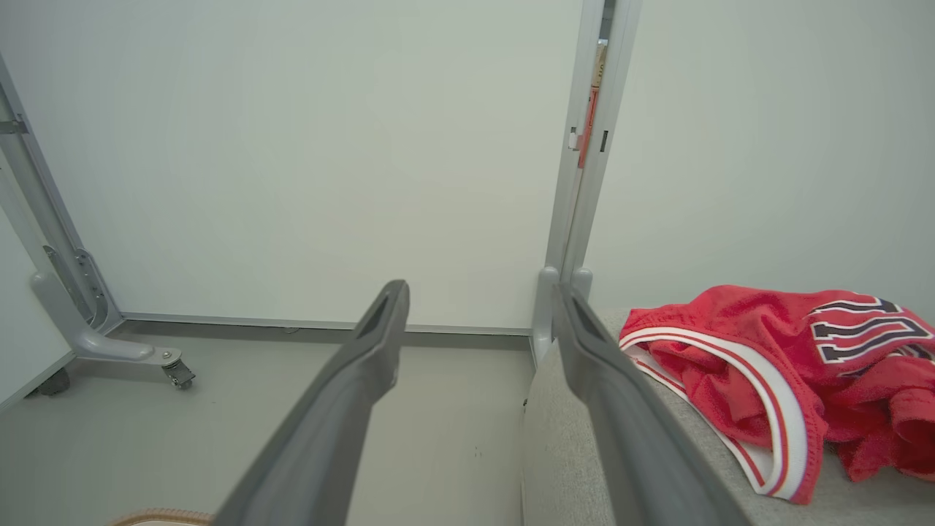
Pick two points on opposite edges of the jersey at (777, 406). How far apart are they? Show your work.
Real span ≈ 13.9 cm
Edges: (777, 291), (777, 497)
Span in the image = 497 − 291 = 206 px
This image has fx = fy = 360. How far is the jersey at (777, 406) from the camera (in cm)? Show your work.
Depth = focal length × real span / span in the image = 360 × 13.9 / 206 = 24.3 cm
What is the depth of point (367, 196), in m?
0.652
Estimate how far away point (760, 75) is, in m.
0.546
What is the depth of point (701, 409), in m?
0.267
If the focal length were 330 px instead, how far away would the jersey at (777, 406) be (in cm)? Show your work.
Depth = focal length × real span / span in the image = 330 × 13.9 / 206 = 22.3 cm
